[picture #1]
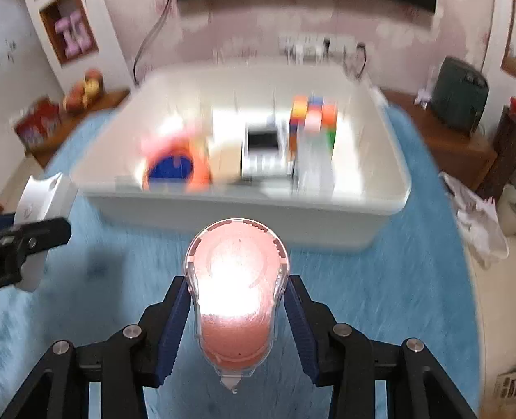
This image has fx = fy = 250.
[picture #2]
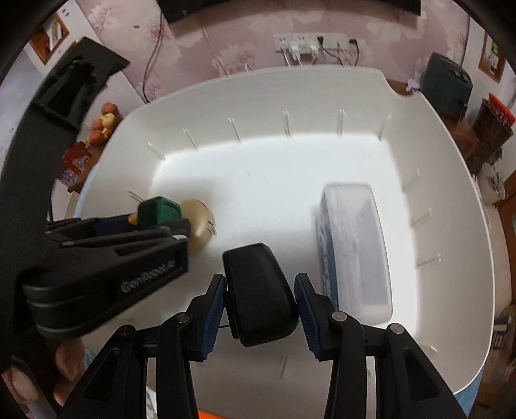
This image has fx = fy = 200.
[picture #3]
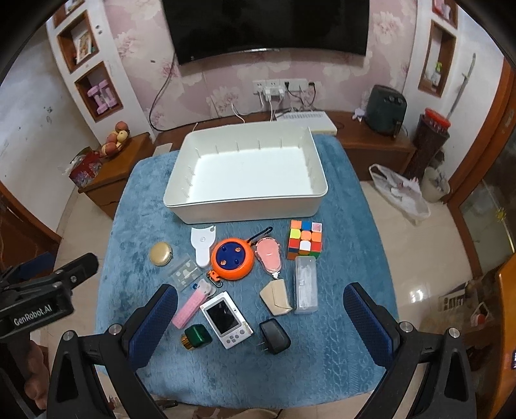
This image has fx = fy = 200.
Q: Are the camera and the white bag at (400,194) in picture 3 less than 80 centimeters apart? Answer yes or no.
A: No
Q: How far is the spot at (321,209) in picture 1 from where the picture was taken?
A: The camera is 18 centimeters from the spot at (321,209) in picture 1.
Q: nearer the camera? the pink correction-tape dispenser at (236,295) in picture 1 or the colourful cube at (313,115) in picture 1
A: The closer one is the pink correction-tape dispenser.
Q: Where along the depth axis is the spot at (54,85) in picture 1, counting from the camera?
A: Around 161 centimeters.
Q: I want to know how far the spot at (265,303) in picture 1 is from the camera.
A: It's 10 centimeters away.
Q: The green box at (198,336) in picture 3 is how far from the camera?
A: The camera is 28 centimeters from the green box at (198,336) in picture 3.
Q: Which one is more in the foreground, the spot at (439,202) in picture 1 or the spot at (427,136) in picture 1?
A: The spot at (439,202) in picture 1 is in front.
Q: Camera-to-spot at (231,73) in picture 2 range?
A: Around 75 centimeters.
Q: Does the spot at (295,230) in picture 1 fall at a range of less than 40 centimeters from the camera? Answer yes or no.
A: Yes
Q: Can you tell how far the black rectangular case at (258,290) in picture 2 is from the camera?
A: About 10 centimeters.
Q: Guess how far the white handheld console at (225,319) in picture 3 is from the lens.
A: 30 centimeters from the camera.
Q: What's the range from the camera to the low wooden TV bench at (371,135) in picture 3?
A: Its depth is about 99 centimeters.
